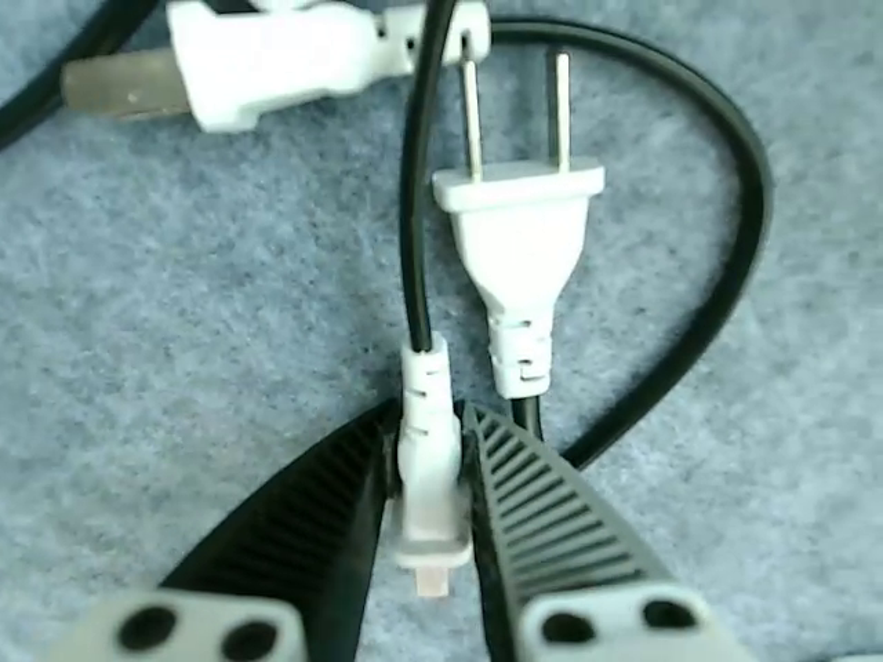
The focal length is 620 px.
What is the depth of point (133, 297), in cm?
12.1
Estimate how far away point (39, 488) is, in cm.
13.8
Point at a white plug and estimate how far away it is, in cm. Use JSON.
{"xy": [433, 534], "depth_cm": 12.2}
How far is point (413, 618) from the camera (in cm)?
15.4
